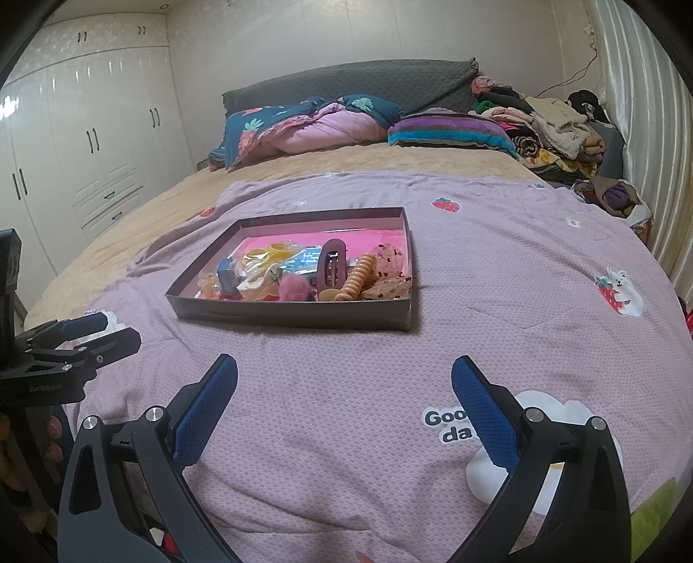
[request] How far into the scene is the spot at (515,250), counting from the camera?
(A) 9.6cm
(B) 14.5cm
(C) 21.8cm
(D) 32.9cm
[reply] D
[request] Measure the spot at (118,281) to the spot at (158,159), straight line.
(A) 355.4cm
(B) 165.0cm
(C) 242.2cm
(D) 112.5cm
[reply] C
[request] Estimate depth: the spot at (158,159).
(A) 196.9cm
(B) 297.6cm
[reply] A
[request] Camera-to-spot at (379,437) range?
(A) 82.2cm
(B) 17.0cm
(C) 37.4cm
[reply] B
